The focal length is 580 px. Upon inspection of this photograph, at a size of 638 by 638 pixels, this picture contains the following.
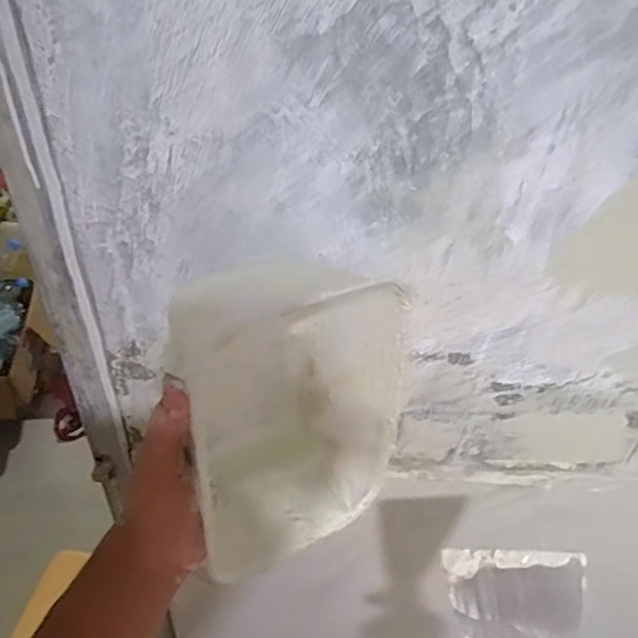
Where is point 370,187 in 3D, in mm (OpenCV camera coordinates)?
(29, -74, 330)

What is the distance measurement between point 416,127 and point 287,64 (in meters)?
0.07

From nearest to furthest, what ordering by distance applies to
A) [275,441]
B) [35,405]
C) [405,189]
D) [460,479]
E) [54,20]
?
[54,20] → [405,189] → [275,441] → [460,479] → [35,405]

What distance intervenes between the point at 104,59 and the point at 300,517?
0.28 meters

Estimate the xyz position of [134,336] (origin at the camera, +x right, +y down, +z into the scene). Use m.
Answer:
(-0.131, 0.012, 0.411)

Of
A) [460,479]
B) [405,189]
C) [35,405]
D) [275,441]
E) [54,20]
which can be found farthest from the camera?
[35,405]

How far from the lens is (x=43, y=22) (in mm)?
279

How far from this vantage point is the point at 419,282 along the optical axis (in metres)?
0.37

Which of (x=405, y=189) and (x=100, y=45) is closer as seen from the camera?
(x=100, y=45)

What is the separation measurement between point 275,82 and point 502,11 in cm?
11.2

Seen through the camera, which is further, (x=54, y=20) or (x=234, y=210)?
(x=234, y=210)

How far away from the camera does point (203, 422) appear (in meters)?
0.36

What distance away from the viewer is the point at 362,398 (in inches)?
13.37

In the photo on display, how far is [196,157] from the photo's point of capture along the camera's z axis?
0.32 m

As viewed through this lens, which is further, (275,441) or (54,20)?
(275,441)

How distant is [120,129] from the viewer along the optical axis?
0.31 metres

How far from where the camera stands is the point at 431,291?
1.235ft

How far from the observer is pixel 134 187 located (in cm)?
33.4

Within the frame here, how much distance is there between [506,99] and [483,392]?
0.737ft

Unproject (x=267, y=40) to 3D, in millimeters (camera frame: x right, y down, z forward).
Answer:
(-25, -133, 279)

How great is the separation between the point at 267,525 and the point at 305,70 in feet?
0.84

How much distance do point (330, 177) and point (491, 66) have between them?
0.325 ft

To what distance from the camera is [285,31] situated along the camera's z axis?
276mm
